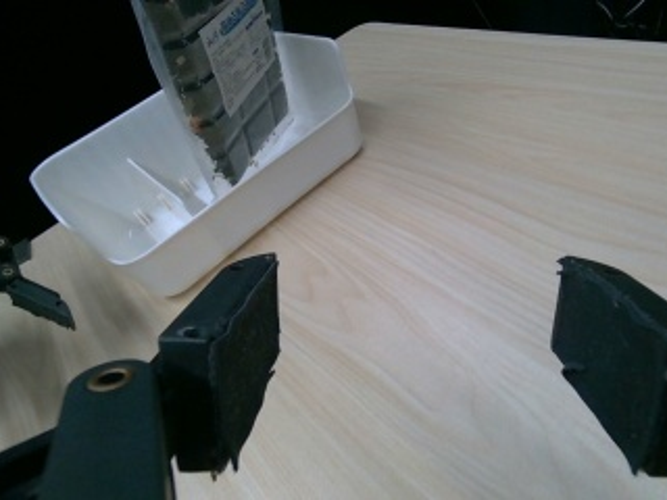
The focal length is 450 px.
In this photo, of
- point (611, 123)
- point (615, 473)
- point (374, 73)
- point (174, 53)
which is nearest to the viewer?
point (615, 473)

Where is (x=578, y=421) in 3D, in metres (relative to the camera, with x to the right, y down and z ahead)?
(0.109, 0.076, 0.191)

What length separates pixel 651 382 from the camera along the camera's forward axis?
65 millimetres

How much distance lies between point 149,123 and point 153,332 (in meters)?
0.189

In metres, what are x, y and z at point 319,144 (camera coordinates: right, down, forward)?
(-0.010, -0.084, 0.362)

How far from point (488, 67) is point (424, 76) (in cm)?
6.7

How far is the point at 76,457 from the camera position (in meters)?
0.053

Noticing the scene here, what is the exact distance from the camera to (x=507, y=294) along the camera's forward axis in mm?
249

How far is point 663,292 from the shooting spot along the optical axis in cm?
21.5

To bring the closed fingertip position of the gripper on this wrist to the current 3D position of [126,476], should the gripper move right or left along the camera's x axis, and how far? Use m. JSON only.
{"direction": "left", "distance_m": 0.041}

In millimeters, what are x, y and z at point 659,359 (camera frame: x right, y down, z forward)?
(49, 16, 64)

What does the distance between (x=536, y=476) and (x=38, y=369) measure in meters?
0.351

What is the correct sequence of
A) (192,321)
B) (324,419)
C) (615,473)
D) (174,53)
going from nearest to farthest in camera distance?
(192,321)
(615,473)
(324,419)
(174,53)

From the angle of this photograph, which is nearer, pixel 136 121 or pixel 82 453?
pixel 82 453

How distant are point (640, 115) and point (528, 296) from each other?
183 mm

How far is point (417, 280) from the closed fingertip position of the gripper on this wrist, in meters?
0.173

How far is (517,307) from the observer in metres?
0.241

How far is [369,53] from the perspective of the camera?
22.00 inches

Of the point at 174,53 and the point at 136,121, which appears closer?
the point at 174,53

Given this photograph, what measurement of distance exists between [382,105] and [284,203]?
0.165 meters

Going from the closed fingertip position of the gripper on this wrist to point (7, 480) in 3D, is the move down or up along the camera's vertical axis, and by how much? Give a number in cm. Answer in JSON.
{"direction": "down", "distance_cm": 2.3}

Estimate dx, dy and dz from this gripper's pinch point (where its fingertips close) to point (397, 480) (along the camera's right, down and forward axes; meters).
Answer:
(0.011, 0.099, 0.093)

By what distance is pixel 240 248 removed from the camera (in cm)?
36.8

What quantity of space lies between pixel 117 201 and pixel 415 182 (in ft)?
0.871

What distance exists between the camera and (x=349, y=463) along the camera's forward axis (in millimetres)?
218

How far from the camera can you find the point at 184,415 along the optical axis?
7.1cm

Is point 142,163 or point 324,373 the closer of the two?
point 324,373
